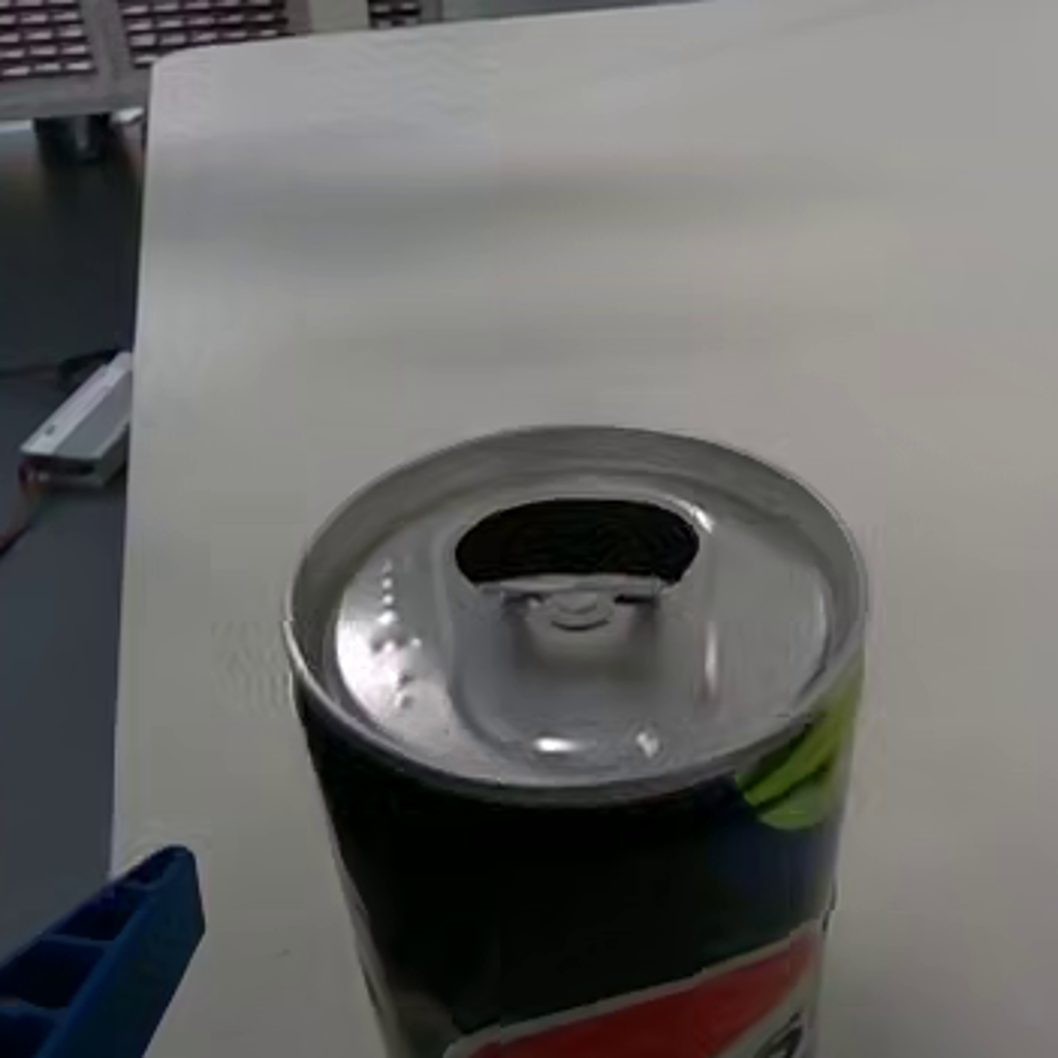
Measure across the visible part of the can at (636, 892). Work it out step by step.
Real size ≈ 4.7 cm
Opposite edges: (335, 857), (829, 915)
Size in the image = √((829 − 335)² + (915 − 857)²) = 497 px
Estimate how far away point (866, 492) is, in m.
0.302
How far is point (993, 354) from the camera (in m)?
0.365
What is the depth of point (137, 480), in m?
0.311
